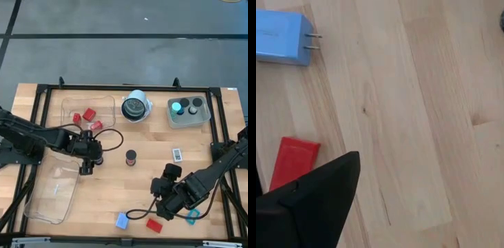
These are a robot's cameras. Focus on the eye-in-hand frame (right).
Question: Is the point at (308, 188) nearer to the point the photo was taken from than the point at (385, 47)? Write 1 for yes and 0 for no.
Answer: 1

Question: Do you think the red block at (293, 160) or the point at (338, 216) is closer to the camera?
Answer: The point at (338, 216)

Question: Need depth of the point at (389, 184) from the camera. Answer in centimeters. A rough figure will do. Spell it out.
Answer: Twenty-four centimetres

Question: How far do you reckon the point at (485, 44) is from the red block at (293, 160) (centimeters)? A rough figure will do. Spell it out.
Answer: Twenty-four centimetres

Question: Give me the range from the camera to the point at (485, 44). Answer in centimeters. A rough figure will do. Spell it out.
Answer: Twenty-four centimetres

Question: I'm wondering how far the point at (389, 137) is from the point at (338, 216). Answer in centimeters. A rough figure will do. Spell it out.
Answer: Sixteen centimetres

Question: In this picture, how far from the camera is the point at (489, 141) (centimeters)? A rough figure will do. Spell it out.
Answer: Twenty-three centimetres

